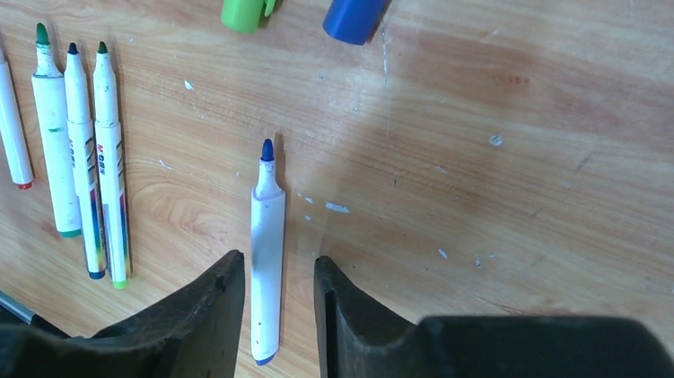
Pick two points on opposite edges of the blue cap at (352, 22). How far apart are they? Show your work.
Physical size ≈ 1.4 cm
Opposite edges: (324, 22), (377, 22)
Size in pixels = 377 - 324 = 53 px
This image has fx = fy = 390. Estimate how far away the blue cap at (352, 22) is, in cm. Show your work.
Distance from the camera = focal length × physical size / size in pixels = 390 × 1.4 / 53 = 10.3 cm
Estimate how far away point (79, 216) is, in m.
0.20
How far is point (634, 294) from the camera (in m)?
0.10
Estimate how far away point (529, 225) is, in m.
0.11
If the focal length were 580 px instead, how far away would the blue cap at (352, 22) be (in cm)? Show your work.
Distance from the camera = focal length × physical size / size in pixels = 580 × 1.4 / 53 = 15.3 cm
